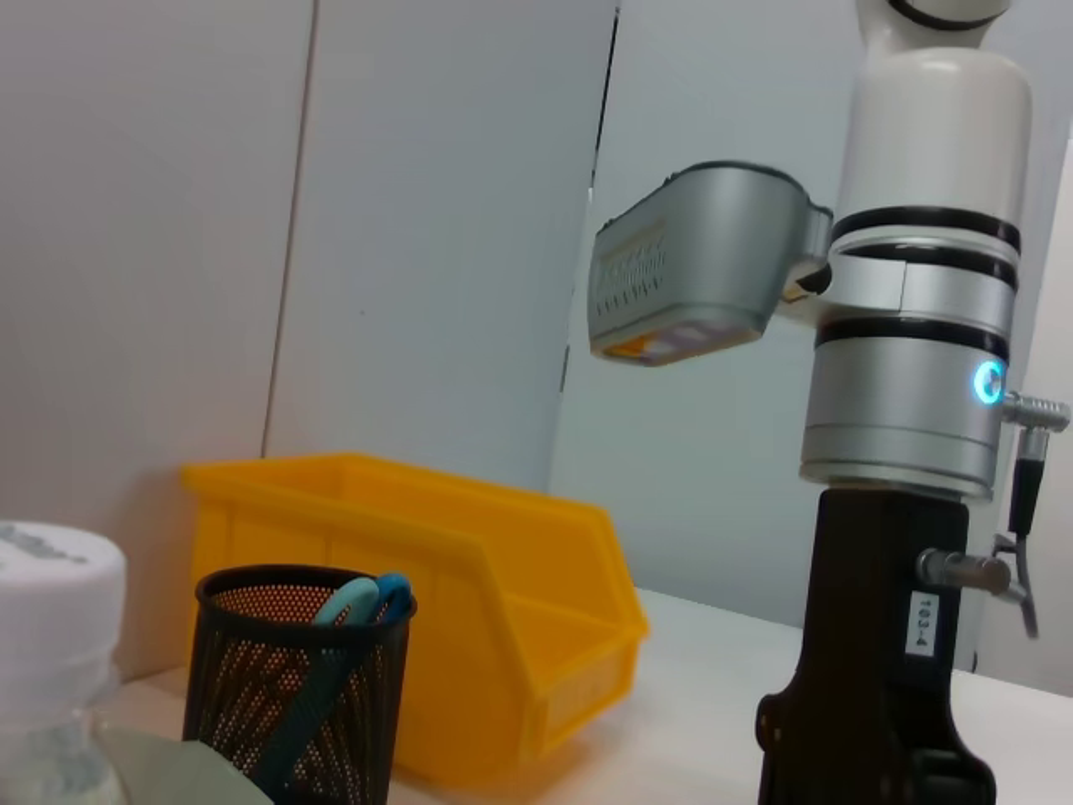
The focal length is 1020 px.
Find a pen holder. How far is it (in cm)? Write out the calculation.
Location: (299, 691)
Endpoints: (190, 675), (399, 695)
Span in pixels = √((399 − 190)² + (695 − 675)²) = 210 px
True span ≈ 7.6 cm
Distance = focal length × true span ÷ span in pixels = 1020 × 7.6 ÷ 210 = 36.9 cm
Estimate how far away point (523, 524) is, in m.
0.588
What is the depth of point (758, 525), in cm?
92.0
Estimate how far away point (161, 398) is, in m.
0.537
